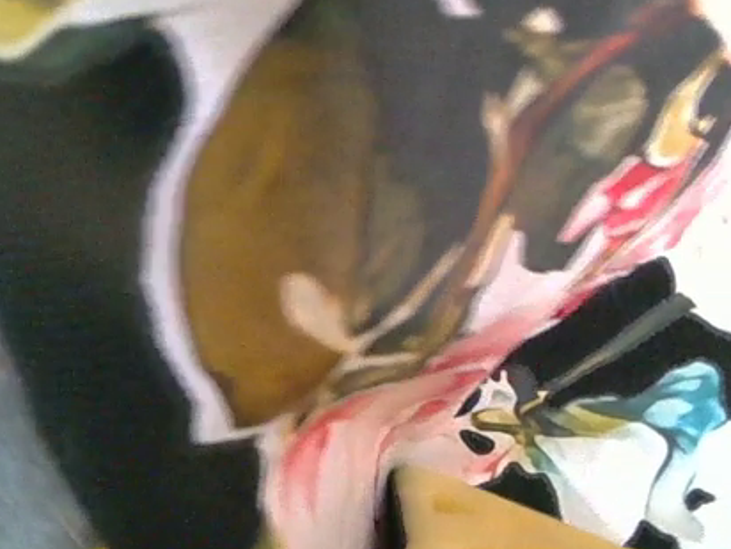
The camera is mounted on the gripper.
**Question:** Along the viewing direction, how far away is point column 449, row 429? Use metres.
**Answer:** About 0.088m.

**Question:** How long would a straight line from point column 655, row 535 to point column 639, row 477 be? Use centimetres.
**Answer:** Straight line: 0.9cm.

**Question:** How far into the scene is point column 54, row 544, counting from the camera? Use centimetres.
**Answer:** 8.4cm from the camera.

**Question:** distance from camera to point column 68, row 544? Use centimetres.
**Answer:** 8.5cm or so.

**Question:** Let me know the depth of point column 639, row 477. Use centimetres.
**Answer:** Roughly 10.0cm from the viewpoint.

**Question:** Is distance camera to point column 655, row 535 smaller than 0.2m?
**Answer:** yes

